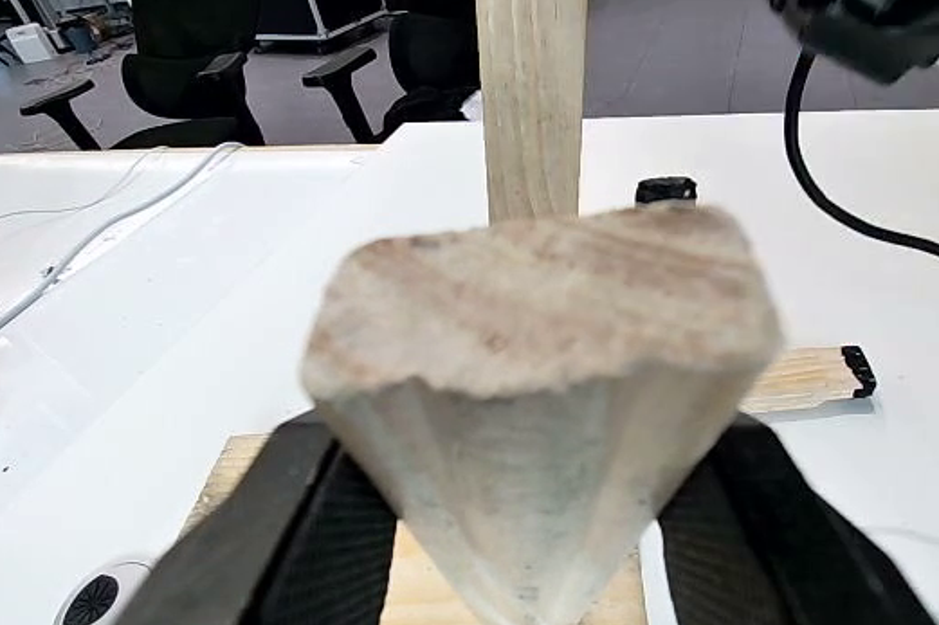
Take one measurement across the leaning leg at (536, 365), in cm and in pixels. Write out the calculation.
True size ≈ 4.9 cm
Edge pixels: (374, 242), (685, 478)
Apparent size = √((685 - 374)² + (478 - 242)²) = 390 px
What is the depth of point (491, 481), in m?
0.066
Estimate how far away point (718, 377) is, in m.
0.056
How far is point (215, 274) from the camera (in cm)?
41.9
